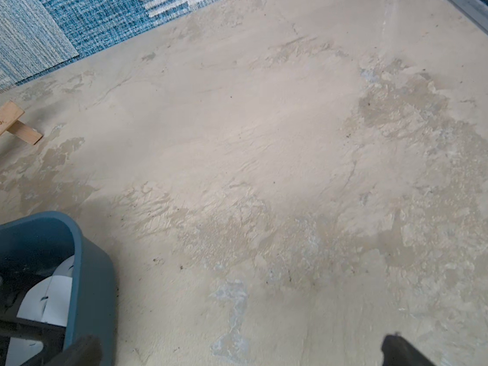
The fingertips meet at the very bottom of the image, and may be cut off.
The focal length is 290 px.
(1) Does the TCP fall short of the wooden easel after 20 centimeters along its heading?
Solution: Yes.
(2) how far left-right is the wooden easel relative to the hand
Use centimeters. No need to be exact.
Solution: 30 centimeters to the left.
